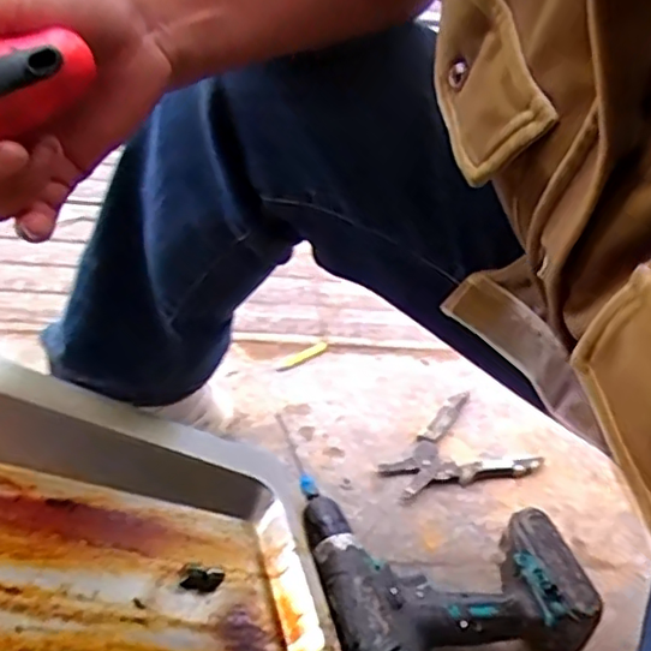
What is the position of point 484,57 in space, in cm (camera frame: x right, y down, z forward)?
(6.0, -10.2, 27.1)

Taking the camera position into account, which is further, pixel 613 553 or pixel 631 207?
pixel 613 553

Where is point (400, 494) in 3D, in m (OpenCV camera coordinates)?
(0.074, 0.168, 0.713)

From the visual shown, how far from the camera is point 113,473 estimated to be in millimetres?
506

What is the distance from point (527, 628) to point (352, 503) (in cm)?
19.6

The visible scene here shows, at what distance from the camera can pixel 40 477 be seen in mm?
473

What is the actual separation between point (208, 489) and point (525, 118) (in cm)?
39.9

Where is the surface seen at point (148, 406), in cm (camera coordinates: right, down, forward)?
(-16.2, 7.4, 64.1)

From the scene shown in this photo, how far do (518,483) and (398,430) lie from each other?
0.133 meters

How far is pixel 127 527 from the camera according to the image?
496 mm

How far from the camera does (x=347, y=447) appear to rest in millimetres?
751

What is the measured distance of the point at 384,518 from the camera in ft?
2.279

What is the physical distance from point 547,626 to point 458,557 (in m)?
0.110

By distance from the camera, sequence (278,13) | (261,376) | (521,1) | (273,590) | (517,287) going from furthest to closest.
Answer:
(261,376), (273,590), (517,287), (278,13), (521,1)

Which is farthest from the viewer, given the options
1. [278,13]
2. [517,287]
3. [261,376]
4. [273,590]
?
[261,376]

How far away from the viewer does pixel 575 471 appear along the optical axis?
767mm

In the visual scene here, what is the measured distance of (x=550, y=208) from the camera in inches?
9.98

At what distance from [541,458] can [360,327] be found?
0.885 feet

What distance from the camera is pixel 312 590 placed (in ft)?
1.746

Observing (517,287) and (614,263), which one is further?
(517,287)

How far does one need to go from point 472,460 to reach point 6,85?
62.4cm

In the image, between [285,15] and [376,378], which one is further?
[376,378]

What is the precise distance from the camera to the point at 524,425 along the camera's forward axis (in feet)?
2.637
